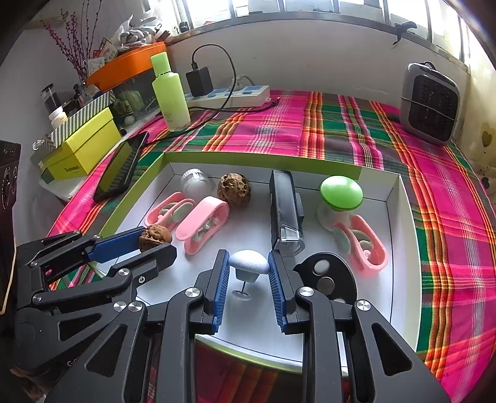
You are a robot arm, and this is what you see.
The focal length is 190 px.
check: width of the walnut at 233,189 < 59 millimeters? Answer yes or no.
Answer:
yes
